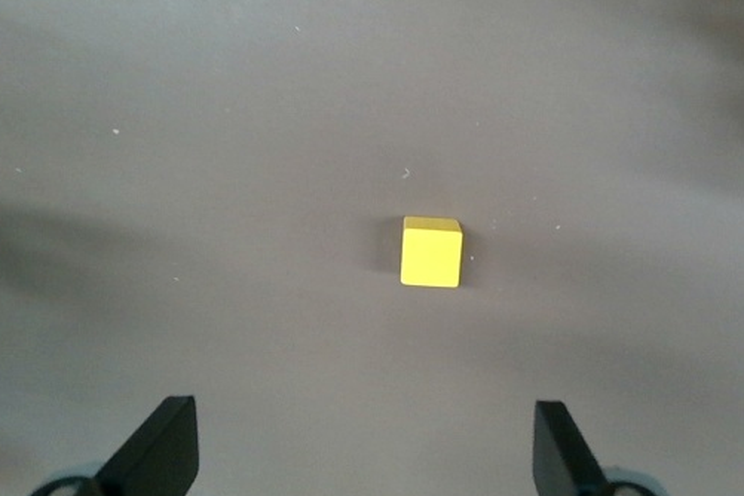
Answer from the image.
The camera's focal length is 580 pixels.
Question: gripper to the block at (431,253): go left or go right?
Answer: right

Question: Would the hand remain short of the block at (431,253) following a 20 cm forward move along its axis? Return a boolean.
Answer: true

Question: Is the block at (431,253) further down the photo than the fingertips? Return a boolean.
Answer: false

